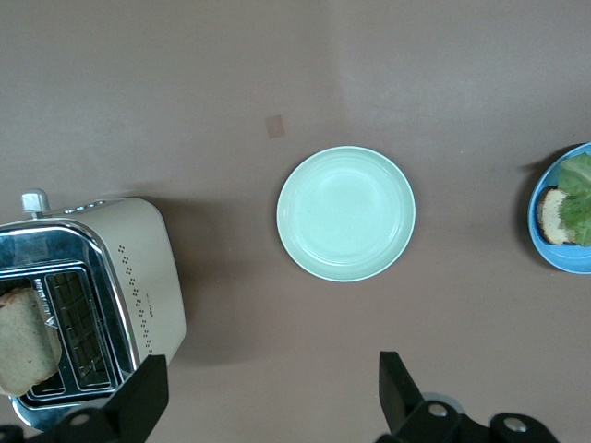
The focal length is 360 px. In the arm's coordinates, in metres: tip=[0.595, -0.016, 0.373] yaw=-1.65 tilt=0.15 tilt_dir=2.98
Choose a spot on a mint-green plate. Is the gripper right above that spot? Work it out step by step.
Mint-green plate: pixel (345, 207)
Where the gripper would land: (294, 208)
Error right in the image ≈ 0.076 m
Error up in the image ≈ 0.000 m
Image right, in the arm's axes = (cos(yaw), sin(yaw)) = (cos(-1.65), sin(-1.65)) = (-0.079, -0.997)
Image up, in the arm's axes = (-sin(yaw), cos(yaw)) = (0.997, -0.079)
Move = error right · image right + error up · image up = 0.076 · (-0.079, -0.997) + 0.000 · (0.997, -0.079) = (-0.006, -0.076) m
Goal = tip + move = (0.595, -0.016) + (-0.006, -0.076) = (0.589, -0.092) m
Length of the move = √((-0.006)² + (-0.076)²) = 0.076 m
Lined up (within 0.02 m)? 0.076 ≥ 0.02, so no
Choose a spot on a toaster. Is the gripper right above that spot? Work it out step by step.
Toaster: pixel (97, 260)
Where the gripper would land: (294, 208)
Error right in the image ≈ -0.197 m
Error up in the image ≈ -0.017 m
Image right, in the arm's axes = (cos(yaw), sin(yaw)) = (cos(-1.65), sin(-1.65)) = (-0.079, -0.997)
Image up, in the arm's axes = (-sin(yaw), cos(yaw)) = (0.997, -0.079)
Move = error right · image right + error up · image up = -0.197 · (-0.079, -0.997) + (-0.017) · (0.997, -0.079) = (-0.001, 0.198) m
Goal = tip + move = (0.595, -0.016) + (-0.001, 0.198) = (0.594, 0.182) m
Length of the move = √((-0.001)² + 0.198²) = 0.198 m
Lined up (within 0.02 m)? 0.198 ≥ 0.02, so no
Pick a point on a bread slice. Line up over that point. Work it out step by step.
Bread slice: pixel (30, 343)
Where the gripper would land: (294, 208)
Error right in the image ≈ -0.278 m
Error up in the image ≈ -0.104 m
Image right, in the arm's axes = (cos(yaw), sin(yaw)) = (cos(-1.65), sin(-1.65)) = (-0.079, -0.997)
Image up, in the arm's axes = (-sin(yaw), cos(yaw)) = (0.997, -0.079)
Move = error right · image right + error up · image up = -0.278 · (-0.079, -0.997) + (-0.104) · (0.997, -0.079) = (-0.082, 0.285) m
Goal = tip + move = (0.595, -0.016) + (-0.082, 0.285) = (0.513, 0.269) m
Length of the move = √((-0.082)² + 0.285²) = 0.297 m
Lined up before the move (within 0.02 m)? 0.297 ≥ 0.02, so no
